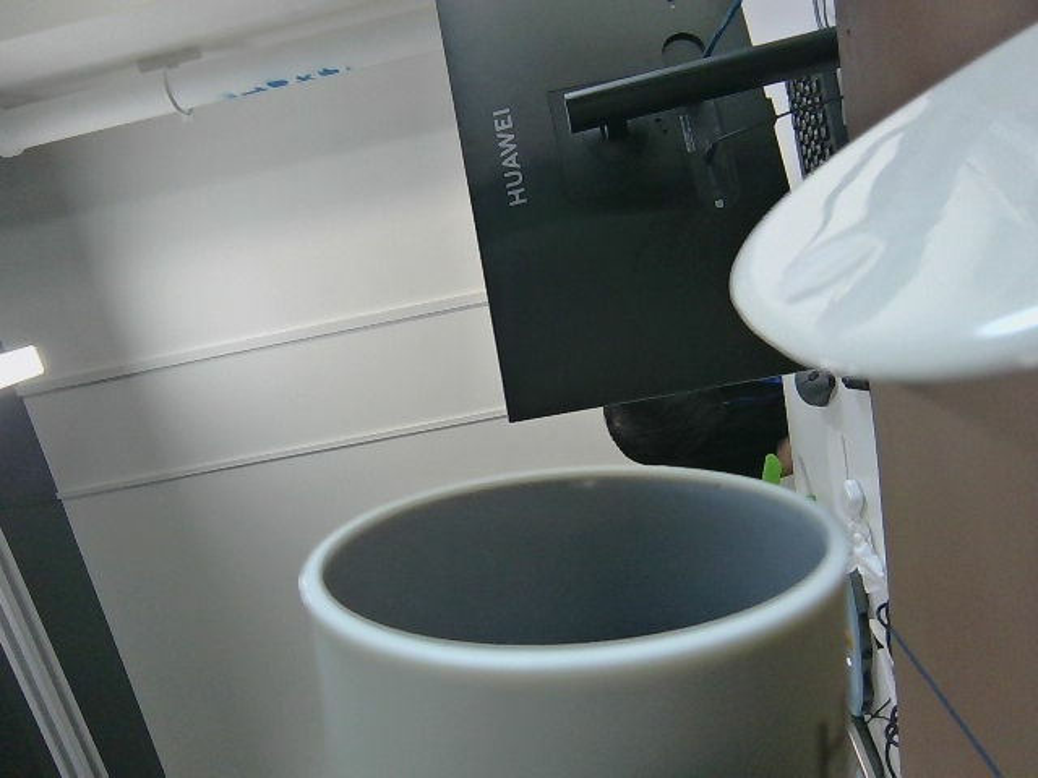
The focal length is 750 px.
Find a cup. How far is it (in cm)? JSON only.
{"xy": [589, 623], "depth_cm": 14.7}
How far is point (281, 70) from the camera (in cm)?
245.5
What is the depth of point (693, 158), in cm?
72.8
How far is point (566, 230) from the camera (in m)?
0.745
